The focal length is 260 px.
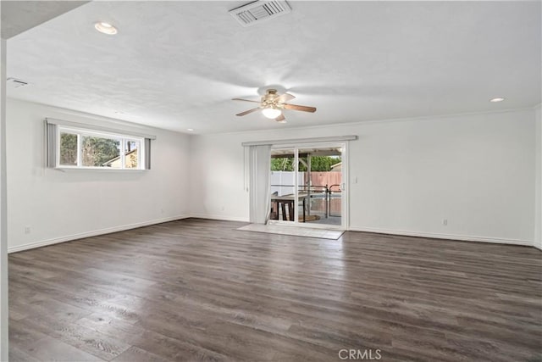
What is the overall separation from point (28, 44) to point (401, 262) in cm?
495

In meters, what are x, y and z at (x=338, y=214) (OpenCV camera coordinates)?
(1.70, 0.84, 6.46)

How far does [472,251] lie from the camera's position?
4.18 m

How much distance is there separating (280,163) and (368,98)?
3.17 metres

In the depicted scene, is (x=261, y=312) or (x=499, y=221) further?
(x=499, y=221)

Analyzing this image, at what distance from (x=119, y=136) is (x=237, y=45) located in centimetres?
457

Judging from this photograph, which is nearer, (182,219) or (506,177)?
(506,177)

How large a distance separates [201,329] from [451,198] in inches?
200

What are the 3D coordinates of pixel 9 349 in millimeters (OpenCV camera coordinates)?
(-1860, 1200, 1816)

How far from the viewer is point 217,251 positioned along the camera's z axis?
4.23m

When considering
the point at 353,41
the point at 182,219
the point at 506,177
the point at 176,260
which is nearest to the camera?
the point at 353,41

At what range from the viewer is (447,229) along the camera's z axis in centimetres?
502

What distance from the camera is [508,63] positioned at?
2686 mm

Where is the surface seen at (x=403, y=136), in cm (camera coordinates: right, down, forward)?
(277, -94, 533)

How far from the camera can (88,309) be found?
7.77 ft

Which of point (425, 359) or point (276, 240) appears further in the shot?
point (276, 240)

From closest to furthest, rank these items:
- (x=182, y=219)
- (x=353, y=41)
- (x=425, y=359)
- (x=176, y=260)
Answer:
(x=425, y=359) < (x=353, y=41) < (x=176, y=260) < (x=182, y=219)

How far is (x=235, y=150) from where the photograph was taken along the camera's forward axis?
710 cm

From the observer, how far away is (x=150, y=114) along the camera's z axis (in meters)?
5.03

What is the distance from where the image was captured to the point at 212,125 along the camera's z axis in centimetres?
611

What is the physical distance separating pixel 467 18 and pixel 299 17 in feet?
4.17

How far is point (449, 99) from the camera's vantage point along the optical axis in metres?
3.97

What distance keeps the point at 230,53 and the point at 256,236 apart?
3.65 meters
